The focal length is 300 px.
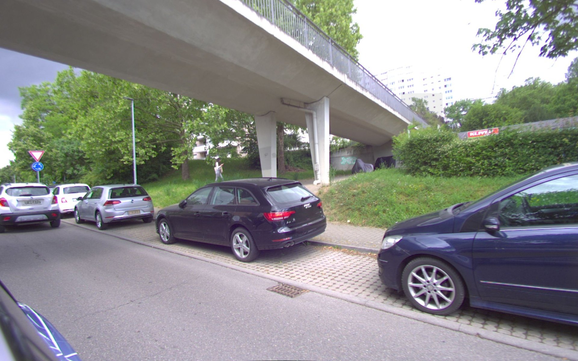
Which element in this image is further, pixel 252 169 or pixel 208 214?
pixel 252 169

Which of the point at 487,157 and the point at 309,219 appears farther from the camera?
the point at 487,157

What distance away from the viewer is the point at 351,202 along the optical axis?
8998 mm

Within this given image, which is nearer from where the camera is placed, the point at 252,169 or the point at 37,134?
the point at 37,134

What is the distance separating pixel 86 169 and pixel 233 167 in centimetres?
1451

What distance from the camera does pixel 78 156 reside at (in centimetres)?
2909

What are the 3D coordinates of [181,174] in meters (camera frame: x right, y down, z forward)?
(-10.44, -0.48, 30.42)

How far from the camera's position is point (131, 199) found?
10176 mm

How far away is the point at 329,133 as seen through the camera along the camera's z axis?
13.6 meters

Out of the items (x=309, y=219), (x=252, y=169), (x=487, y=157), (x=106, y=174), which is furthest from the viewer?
(x=252, y=169)

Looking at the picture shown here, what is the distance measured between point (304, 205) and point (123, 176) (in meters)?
27.3

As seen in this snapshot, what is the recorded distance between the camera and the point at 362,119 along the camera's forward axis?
17973 millimetres

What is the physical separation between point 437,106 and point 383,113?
9710 mm

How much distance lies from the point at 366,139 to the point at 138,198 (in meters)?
20.5

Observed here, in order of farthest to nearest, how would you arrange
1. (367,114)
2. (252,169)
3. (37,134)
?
(252,169), (37,134), (367,114)

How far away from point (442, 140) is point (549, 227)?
7.13 metres

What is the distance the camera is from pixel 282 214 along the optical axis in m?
5.10

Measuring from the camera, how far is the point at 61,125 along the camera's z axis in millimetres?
29895

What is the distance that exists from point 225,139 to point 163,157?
12597 millimetres

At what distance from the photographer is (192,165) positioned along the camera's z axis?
33.4 metres

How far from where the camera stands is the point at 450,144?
28.7 feet

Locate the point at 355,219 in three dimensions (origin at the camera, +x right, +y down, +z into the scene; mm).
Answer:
(1910, 1061, 8130)

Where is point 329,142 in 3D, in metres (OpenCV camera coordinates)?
(2.05, -1.64, 13.65)
